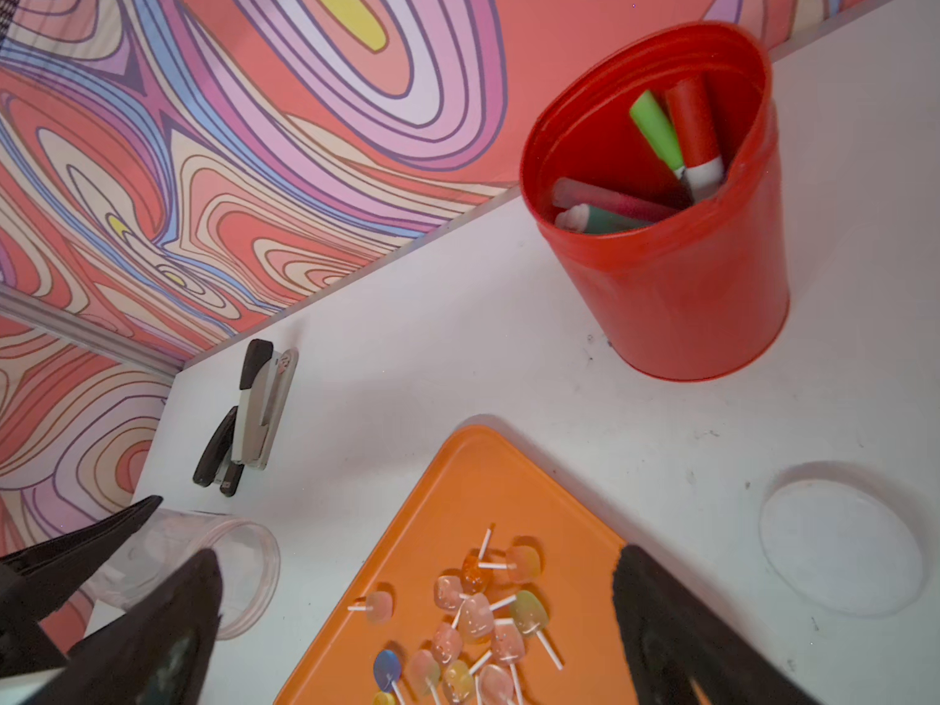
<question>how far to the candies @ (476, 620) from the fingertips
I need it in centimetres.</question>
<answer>around 21.7 cm</answer>
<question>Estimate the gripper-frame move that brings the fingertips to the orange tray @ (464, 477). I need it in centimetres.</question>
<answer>right 3.3 cm, down 16.0 cm and forward 19.0 cm</answer>
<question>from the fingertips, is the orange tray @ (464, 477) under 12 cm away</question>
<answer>no</answer>
